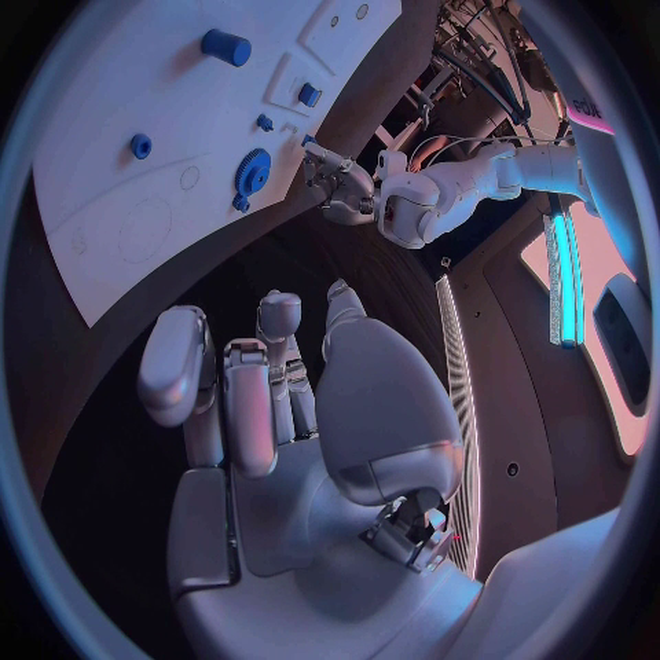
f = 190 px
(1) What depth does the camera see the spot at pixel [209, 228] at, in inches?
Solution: approximately 8.7 inches
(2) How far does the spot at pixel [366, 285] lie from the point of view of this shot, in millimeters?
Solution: approximately 1180 millimeters
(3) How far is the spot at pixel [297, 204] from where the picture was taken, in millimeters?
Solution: approximately 480 millimeters
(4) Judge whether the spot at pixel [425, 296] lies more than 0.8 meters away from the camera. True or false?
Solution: true
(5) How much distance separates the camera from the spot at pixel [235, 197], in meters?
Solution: approximately 0.223 meters
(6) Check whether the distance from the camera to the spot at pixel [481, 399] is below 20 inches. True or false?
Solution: false
